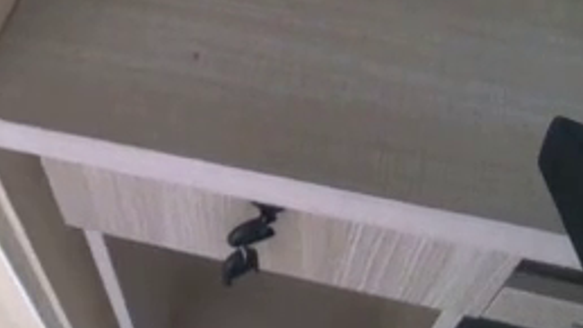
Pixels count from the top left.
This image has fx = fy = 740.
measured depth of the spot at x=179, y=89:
39.6 centimeters
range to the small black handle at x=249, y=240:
42.5 centimeters
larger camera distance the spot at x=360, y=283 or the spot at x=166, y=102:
The spot at x=360, y=283
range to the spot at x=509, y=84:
42.2 centimeters
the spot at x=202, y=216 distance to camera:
46.1 centimeters
